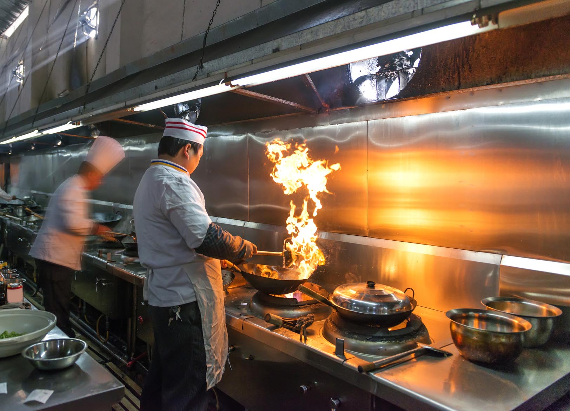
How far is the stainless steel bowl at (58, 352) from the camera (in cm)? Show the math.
Endpoints: (21, 353), (86, 348)
True size: about 28.6 cm
Size in pixels = sqrt((86 - 21)^2 + (353 - 348)^2) = 65 px
Focal length: about 380 px
Distance = focal length * true size / size in pixels = 380 * 28.6 / 65 = 167.2 cm
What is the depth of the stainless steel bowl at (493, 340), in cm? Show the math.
Endpoints: (445, 315), (531, 328)
True size: about 38.8 cm
Size in pixels = sqrt((531 - 445)^2 + (328 - 315)^2) = 87 px
Distance = focal length * true size / size in pixels = 380 * 38.8 / 87 = 169.5 cm
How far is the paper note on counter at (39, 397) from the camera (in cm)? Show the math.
Endpoints: (23, 402), (53, 390)
True size: about 11.7 cm
Size in pixels = sqrt((53 - 23)^2 + (402 - 390)^2) = 32 px
Distance = focal length * true size / size in pixels = 380 * 11.7 / 32 = 138.9 cm
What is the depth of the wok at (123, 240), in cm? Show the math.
Endpoints: (112, 233), (135, 233)
True size: about 25.0 cm
Size in pixels = 135 - 112 = 23 px
Distance = focal length * true size / size in pixels = 380 * 25.0 / 23 = 413.0 cm
